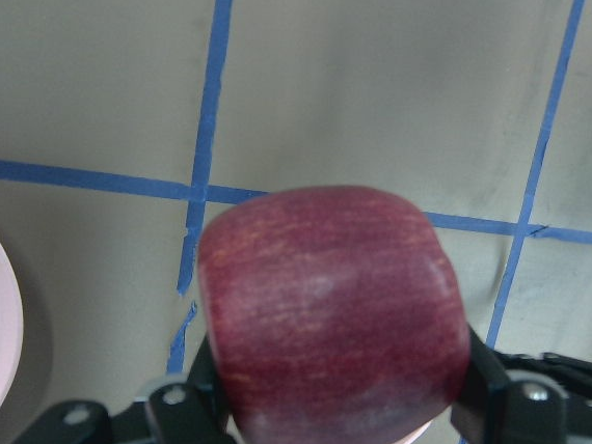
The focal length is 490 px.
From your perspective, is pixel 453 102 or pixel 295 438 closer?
pixel 295 438

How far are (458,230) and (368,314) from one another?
245mm

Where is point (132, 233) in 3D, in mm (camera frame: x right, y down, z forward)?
(-92, 7, 276)

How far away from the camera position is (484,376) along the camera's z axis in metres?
0.12

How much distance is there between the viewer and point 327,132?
0.30m

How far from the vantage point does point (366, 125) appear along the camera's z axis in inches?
12.04

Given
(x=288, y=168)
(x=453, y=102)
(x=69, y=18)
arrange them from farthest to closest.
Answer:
(x=453, y=102), (x=288, y=168), (x=69, y=18)

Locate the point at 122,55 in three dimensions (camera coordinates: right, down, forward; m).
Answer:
(-0.090, -0.087, 0.254)

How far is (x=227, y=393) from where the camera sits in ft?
0.41

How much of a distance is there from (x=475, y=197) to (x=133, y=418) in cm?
29.7

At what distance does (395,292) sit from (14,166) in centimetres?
21.6

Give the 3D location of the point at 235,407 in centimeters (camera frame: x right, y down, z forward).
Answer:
(-1.6, 4.8, 12.4)

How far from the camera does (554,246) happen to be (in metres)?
0.38

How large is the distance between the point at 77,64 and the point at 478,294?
30.5 centimetres

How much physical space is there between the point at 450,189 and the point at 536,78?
3.90 inches

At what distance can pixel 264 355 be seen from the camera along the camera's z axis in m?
0.12

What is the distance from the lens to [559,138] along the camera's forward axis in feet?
1.17

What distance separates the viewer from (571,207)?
37.5 cm

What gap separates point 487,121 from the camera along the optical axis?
0.33 meters

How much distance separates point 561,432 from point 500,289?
0.30 m

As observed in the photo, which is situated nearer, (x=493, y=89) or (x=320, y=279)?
(x=320, y=279)

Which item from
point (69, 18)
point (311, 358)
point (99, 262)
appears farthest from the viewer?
point (99, 262)

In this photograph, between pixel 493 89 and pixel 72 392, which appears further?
pixel 493 89
